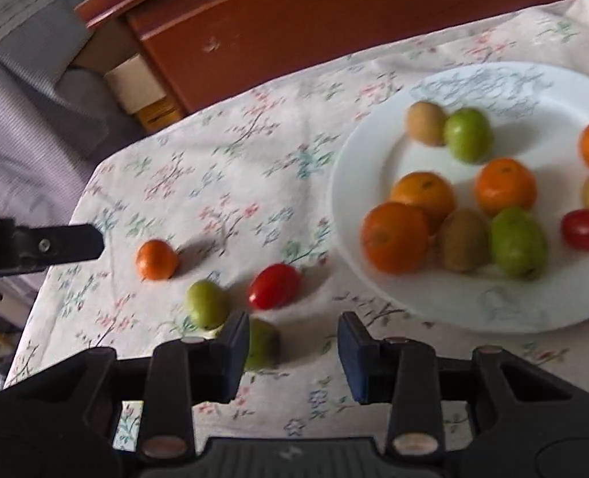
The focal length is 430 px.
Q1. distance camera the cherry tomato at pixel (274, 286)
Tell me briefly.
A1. Roughly 0.230 metres from the viewpoint.

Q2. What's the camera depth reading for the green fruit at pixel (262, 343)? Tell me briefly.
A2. That's 0.200 metres.

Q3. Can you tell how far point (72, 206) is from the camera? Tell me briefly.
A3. Looks like 0.573 metres.

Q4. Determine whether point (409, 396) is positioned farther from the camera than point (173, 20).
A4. no

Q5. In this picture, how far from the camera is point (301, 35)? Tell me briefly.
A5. Roughly 0.339 metres.

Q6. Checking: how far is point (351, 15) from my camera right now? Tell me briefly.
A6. About 0.320 metres.

